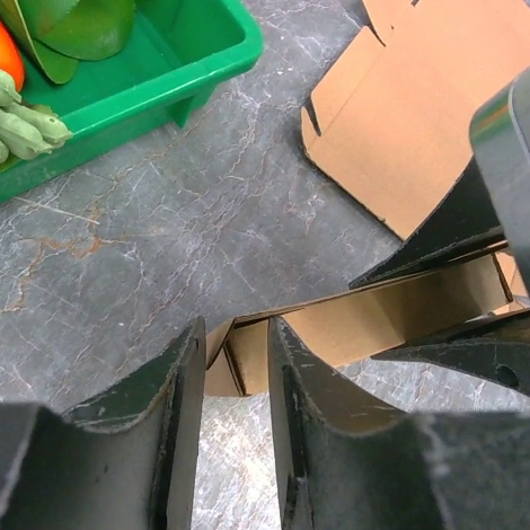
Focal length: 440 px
how far is the cardboard box seen at (345, 327) off the gripper centerline, left or right, in cm?
Answer: right by 4.3
Looking at the image, is the green crate seen at (187, 45) situated on the gripper's left or right?
Answer: left
What's the camera depth reading for the cardboard box seen at (345, 327), in cm? Just the number.
Answer: 17.1
